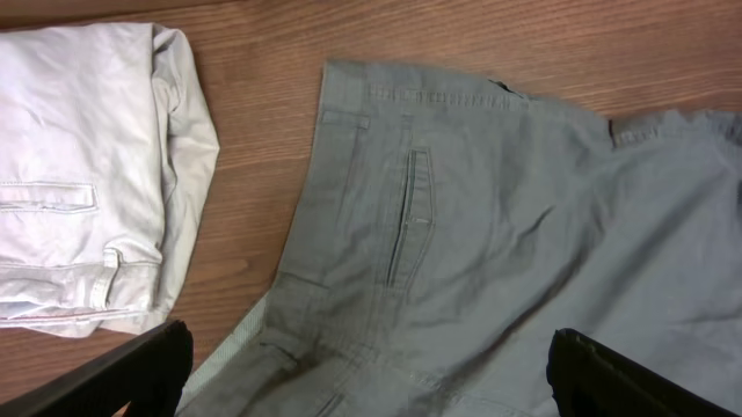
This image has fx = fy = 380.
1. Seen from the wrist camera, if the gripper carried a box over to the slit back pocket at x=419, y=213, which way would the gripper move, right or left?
Right
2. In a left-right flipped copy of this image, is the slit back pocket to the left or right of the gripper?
Left
